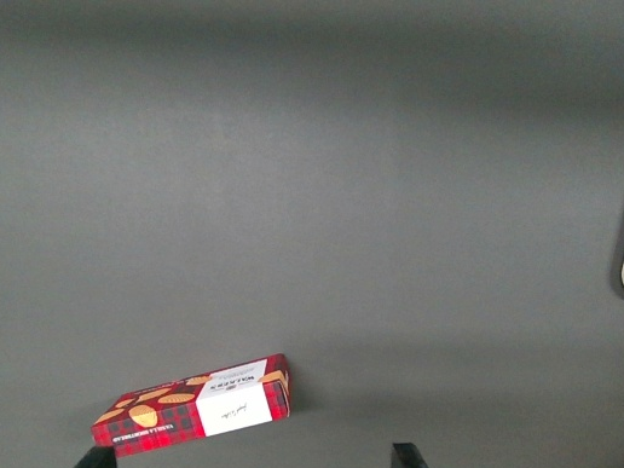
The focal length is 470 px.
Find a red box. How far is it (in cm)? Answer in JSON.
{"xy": [248, 393], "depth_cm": 45.7}
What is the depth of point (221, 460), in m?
0.587
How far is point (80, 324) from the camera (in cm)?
56.5
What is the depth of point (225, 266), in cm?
55.1
